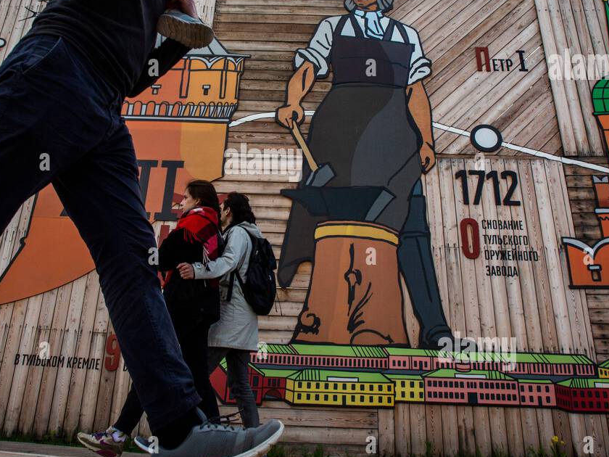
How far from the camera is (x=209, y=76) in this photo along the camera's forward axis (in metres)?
5.98

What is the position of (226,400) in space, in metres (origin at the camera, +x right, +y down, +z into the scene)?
(-0.75, 1.64, 4.93)

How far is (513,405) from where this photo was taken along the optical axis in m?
5.03

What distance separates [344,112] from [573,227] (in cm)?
271

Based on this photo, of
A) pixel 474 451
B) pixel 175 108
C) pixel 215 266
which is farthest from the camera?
pixel 175 108

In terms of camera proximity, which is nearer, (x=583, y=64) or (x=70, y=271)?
(x=70, y=271)

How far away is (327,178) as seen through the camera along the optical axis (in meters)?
5.65

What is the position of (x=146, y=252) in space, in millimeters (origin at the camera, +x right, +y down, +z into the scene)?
(-455, 67, 1439)

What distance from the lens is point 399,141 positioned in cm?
581

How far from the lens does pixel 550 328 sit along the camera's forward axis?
5.30m

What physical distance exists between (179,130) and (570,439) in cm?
498

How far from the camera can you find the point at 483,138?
587cm

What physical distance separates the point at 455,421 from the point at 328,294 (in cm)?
163

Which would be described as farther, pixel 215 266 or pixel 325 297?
pixel 325 297

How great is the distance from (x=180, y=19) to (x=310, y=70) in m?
4.67

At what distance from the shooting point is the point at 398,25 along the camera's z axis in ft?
20.6

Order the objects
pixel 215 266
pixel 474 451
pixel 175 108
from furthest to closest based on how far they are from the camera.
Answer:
pixel 175 108 > pixel 474 451 > pixel 215 266

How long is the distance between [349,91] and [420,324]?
2737 mm

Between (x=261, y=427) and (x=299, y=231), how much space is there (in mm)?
4042

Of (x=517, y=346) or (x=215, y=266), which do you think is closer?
(x=215, y=266)

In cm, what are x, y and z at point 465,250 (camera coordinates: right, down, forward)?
(167, 22, 551)

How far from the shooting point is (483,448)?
491 cm

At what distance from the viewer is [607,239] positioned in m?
5.57
